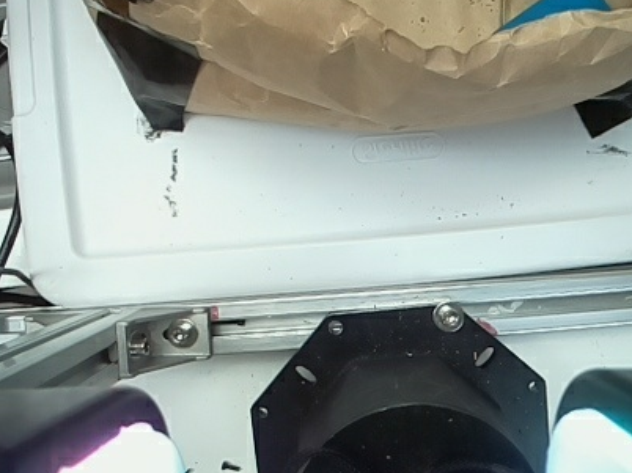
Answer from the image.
Give the pixel coordinates of the white board. Don't guess: give "can't see it" if it isn't shown.

(387, 208)

I'd like the distance from the camera to the point at (315, 225). Spell it out.

Twenty-nine centimetres.

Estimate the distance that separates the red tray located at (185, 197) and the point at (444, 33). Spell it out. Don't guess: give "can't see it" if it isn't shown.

can't see it

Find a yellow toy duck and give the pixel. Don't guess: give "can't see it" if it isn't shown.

can't see it

